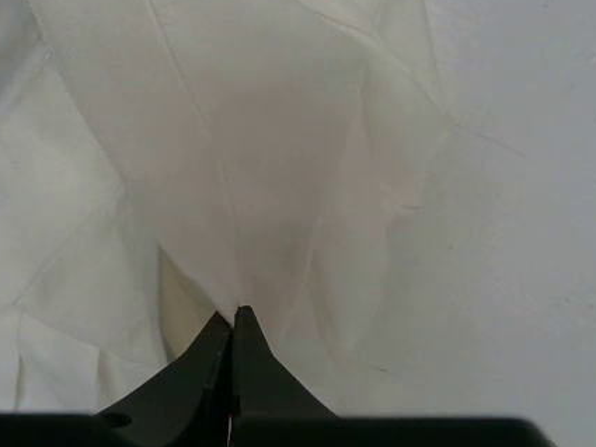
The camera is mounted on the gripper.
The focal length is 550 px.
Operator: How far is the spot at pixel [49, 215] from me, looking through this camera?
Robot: The depth is 10.1 inches.
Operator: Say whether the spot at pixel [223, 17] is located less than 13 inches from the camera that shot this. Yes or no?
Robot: Yes
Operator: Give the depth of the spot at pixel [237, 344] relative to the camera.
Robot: 4.5 inches or so.
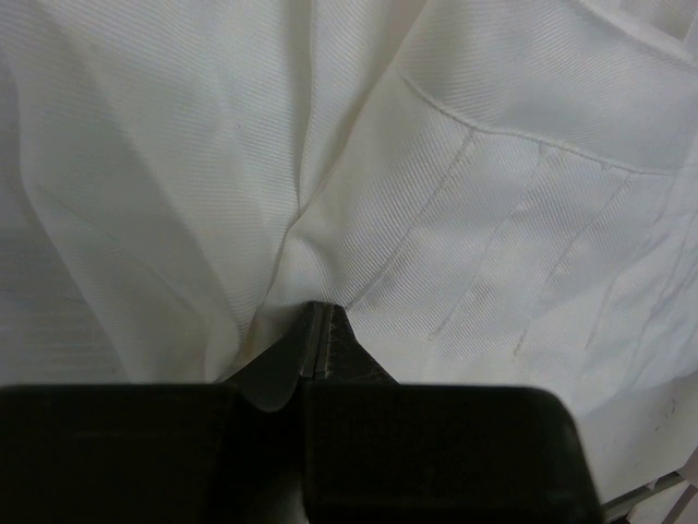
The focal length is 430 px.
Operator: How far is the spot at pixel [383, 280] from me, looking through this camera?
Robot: The depth is 5.8 inches.
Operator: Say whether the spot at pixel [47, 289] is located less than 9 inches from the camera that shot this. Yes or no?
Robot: Yes
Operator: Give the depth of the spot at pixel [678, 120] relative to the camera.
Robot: 7.6 inches or so.
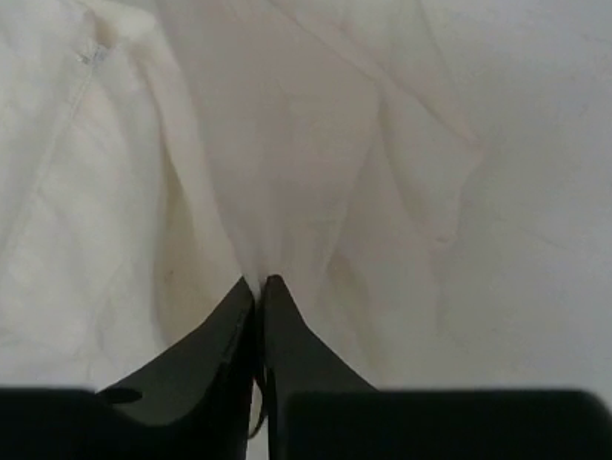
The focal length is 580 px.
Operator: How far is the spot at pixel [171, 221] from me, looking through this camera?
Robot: The depth is 9.0 inches.
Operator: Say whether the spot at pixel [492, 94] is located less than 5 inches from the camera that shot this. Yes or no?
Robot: No
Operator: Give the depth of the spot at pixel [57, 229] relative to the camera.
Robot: 9.4 inches or so.
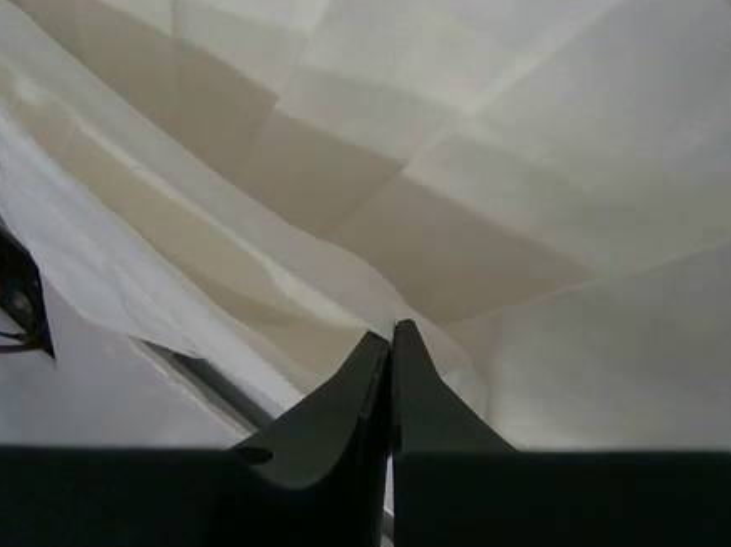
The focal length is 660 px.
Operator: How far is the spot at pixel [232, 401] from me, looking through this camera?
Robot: The depth is 16.0 inches.
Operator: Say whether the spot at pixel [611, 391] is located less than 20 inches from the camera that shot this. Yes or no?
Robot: Yes
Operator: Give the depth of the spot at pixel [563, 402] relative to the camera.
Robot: 9.3 inches or so.
